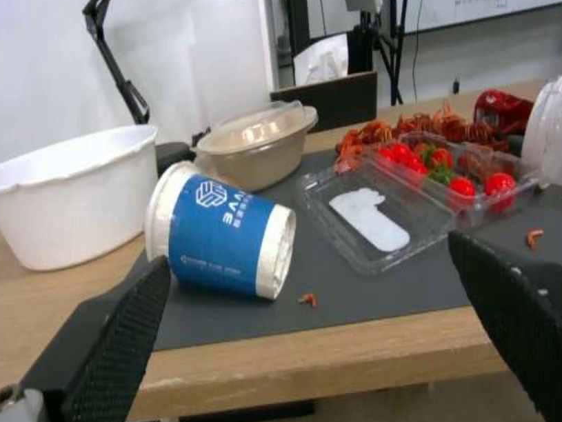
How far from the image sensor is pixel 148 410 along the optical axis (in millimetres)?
241

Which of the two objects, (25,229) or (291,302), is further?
(25,229)

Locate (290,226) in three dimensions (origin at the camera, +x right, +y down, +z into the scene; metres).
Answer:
(0.009, 0.011, 0.312)

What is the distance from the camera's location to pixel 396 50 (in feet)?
6.454

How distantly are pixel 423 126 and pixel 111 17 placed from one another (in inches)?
27.79

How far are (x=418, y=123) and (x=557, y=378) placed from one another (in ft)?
1.739

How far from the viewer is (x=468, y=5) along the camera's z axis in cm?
239.5

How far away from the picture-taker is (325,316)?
263 millimetres

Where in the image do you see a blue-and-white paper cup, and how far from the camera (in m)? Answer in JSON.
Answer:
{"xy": [225, 236], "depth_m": 0.281}

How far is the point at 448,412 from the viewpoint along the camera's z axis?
3.448 feet

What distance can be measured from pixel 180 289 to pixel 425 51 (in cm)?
284.0

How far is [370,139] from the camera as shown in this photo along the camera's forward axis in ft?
1.764

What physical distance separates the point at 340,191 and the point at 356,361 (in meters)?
0.233

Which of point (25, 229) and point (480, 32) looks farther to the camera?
point (480, 32)

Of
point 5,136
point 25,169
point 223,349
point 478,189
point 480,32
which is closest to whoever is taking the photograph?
point 223,349

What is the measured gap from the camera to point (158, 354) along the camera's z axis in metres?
0.263

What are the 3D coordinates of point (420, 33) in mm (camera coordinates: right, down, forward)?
(1010, -965, 2454)

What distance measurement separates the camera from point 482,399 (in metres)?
1.068

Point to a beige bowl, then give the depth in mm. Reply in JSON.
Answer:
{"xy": [258, 147], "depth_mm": 450}
